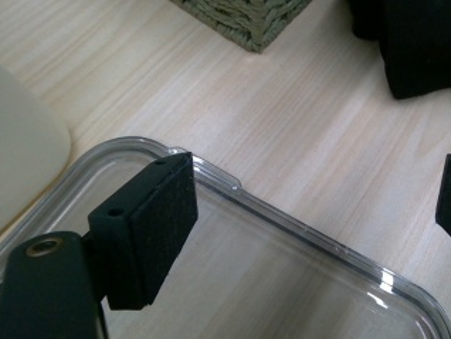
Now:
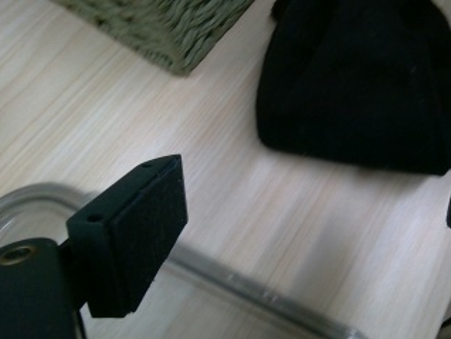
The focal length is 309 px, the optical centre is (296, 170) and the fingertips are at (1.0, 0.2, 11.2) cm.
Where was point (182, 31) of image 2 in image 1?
[267, 9]
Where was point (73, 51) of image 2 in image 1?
[156, 25]
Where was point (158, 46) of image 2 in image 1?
[242, 21]
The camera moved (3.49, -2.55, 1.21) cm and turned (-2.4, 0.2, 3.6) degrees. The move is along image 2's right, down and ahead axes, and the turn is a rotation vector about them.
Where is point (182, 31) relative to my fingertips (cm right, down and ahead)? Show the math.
Same point in image 1: (267, 9)
Lens distortion: small
Corrected for the turn = (267, 9) rotated by (2.4, -0.2, -3.6) degrees = (255, -6)
Disparity in x = 255 - 182 = 73 px
Pixels from centre = 255 - 296 = -41 px
Depth = (focal length · move right - pixels from centre · move ahead) / disparity = (309 · 3.49 - (-41) · 1.21) / 73 = (1078.41 - (-49.61)) / 73 = 1128.02 / 73 = 15.5 cm
Right of the camera = (x - centre x) · depth / focal length = (182 - 296) · 15.5 / 309 = -5.7 cm
Down from the camera = (y - centre y) · depth / focal length = (31 - 170) · 15.5 / 309 = -7.0 cm
Offset = (right, down, depth) - fingertips = (-5.7, -7.0, 15.5) - (1.0, 0.2, 11.2) = (-6.7, -7.2, 4.3) cm
If I closed now, would that point be between the fingertips? no
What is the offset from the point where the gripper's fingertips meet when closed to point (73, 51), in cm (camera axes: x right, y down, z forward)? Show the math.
Same point in image 1: (156, 25)
Lens distortion: small
Corrected for the turn = (156, 25) rotated by (2.4, -0.2, -3.6) degrees = (142, 18)
Disparity in x = 142 - 73 = 69 px
Pixels from centre = 142 - 296 = -154 px
Depth = (focal length · move right - pixels from centre · move ahead) / disparity = (309 · 3.49 - (-154) · 1.21) / 69 = (1078.41 - (-186.34)) / 69 = 1264.75 / 69 = 18.3 cm
Right of the camera ≈ -13.4 cm
Down from the camera ≈ -7.2 cm
Offset = (right, down, depth) - fingertips = (-13.4, -7.2, 18.3) - (1.0, 0.2, 11.2) = (-14.4, -7.4, 7.1) cm
If I closed now, would that point be between the fingertips? no
